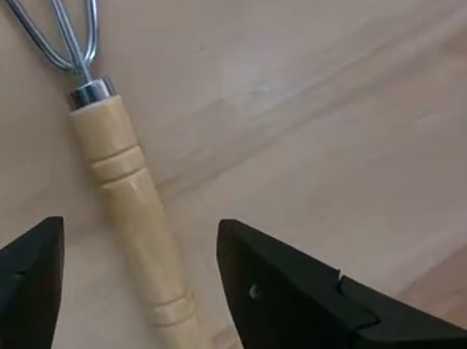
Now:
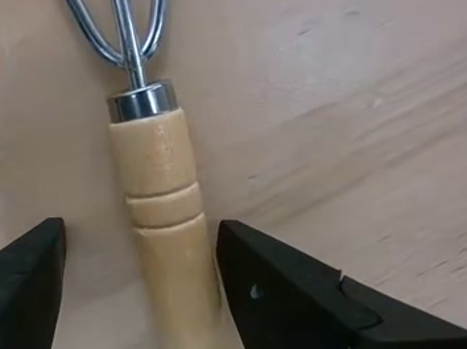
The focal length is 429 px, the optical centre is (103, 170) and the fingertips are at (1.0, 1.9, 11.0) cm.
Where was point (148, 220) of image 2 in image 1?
[107, 176]
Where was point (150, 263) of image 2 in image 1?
[113, 210]
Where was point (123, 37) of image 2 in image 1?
[71, 53]
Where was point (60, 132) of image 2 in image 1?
[27, 123]
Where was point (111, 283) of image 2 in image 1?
[81, 233]
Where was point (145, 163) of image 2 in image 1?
[99, 136]
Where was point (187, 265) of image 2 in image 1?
[143, 207]
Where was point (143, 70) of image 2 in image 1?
[88, 72]
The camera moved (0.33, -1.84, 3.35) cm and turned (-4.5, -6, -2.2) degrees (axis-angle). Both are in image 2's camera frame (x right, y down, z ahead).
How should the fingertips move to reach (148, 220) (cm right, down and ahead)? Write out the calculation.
Match in image 1: (107, 176)
Lens distortion: small
With the camera's turn undone = (107, 176) rotated by (4.5, 6, 2.2) degrees = (153, 143)
Disparity in y = 143 - 220 = -77 px
Pixels from centre = 143 - 170 = -27 px
Depth = (focal length * move down - pixels from centre * move ahead) / disparity = (429 * (-1.84) - (-27) * 3.35) / (-77) = (-789.36 - (-90.45)) / (-77) = -698.91 / (-77) = 9.1 cm
Right of the camera = (x - centre x) * depth / focal length = (148 - 103) * 9.1 / 429 = 1.0 cm
Down from the camera = (y - centre y) * depth / focal length = (220 - 170) * 9.1 / 429 = 1.1 cm
Offset = (right, down, depth) - fingertips = (1.0, 1.1, 9.1) - (1.0, 1.9, 11.0) = (0.0, -0.8, -1.9) cm
Between the fingers? maybe
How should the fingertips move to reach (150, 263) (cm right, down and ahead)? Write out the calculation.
Match in image 1: (113, 210)
Lens distortion: small
With the camera's turn undone = (113, 210) rotated by (4.5, 6, 2.2) degrees = (157, 178)
Disparity in y = 178 - 263 = -85 px
Pixels from centre = 178 - 170 = 8 px
Depth = (focal length * move down - pixels from centre * move ahead) / disparity = (429 * (-1.84) - 8 * 3.35) / (-85) = (-789.36 - 26.8) / (-85) = -816.16 / (-85) = 9.6 cm
Right of the camera = (x - centre x) * depth / focal length = (150 - 103) * 9.6 / 429 = 1.1 cm
Down from the camera = (y - centre y) * depth / focal length = (263 - 170) * 9.6 / 429 = 2.1 cm
Offset = (right, down, depth) - fingertips = (1.1, 2.1, 9.6) - (1.0, 1.9, 11.0) = (0.1, 0.2, -1.4) cm
Between the fingers? yes
